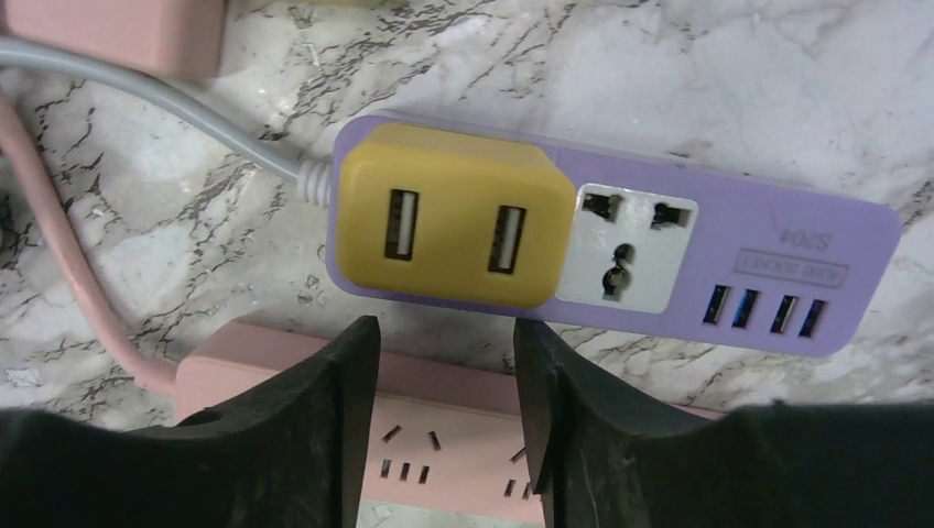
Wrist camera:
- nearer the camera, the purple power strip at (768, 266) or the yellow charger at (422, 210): the yellow charger
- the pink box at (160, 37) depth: 11.4cm
